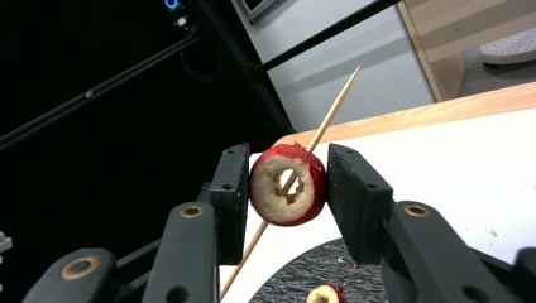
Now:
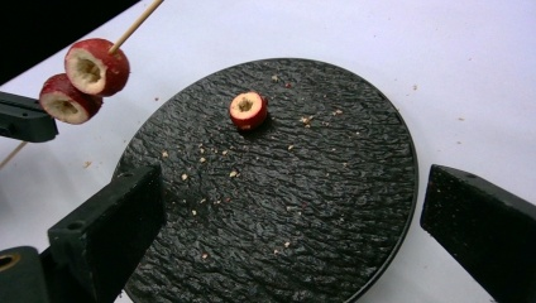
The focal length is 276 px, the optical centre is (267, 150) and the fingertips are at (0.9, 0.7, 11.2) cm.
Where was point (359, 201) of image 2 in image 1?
out of view
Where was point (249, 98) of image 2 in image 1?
[323, 294]
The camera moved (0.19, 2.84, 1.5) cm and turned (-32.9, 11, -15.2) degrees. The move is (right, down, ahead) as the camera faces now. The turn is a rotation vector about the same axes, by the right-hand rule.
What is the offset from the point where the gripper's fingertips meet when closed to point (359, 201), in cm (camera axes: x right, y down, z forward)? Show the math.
Same point in image 1: out of view, so can't triangulate
Estimated depth: about 15.8 cm
Right of the camera = (x - centre x) * depth / focal length = (359 - 267) * 15.8 / 276 = 5.3 cm
Down from the camera = (y - centre y) * depth / focal length = (201 - 150) * 15.8 / 276 = 2.9 cm
From the fingertips = (right, down, depth) - fingertips = (5.3, 2.9, 15.8) - (0.9, 0.7, 11.2) = (4.4, 2.2, 4.6) cm
Between the fingers? no
